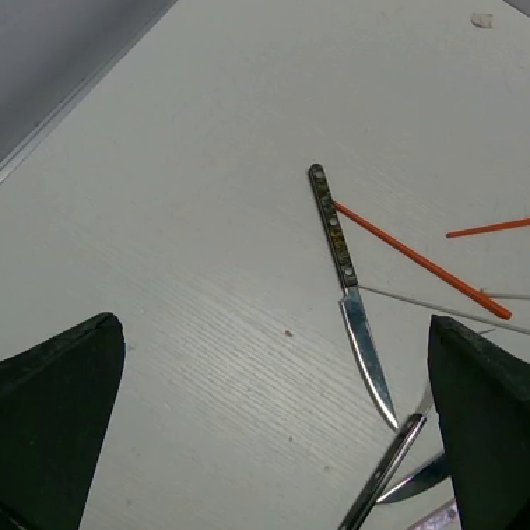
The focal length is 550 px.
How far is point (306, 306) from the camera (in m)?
0.45
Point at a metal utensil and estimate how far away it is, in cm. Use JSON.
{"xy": [413, 424], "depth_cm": 43.0}
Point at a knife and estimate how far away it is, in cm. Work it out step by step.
Pixel: (351, 302)
Edges: (312, 166), (384, 420)
Apparent span = sqrt((384 - 312)^2 + (420 - 166)^2) = 264 px
Physical span: about 22.3 cm
Distance = focal length * physical span / apparent span = 550 * 22.3 / 264 = 46.5 cm
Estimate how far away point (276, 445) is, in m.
0.40
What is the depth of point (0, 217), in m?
0.41
